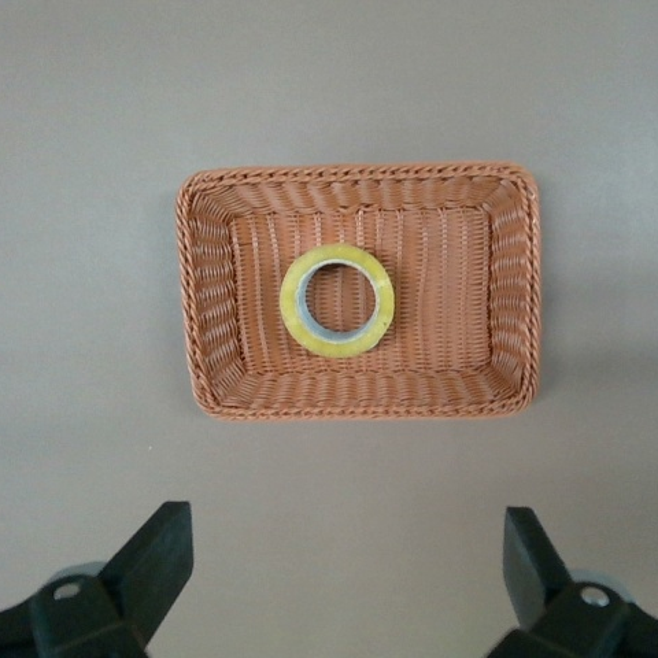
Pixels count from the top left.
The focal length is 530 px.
The tape width? -> around 0.113m
Please report the distance between the lens and the basket. -> around 0.536m
Distance of the tape from the lens? -> around 0.571m
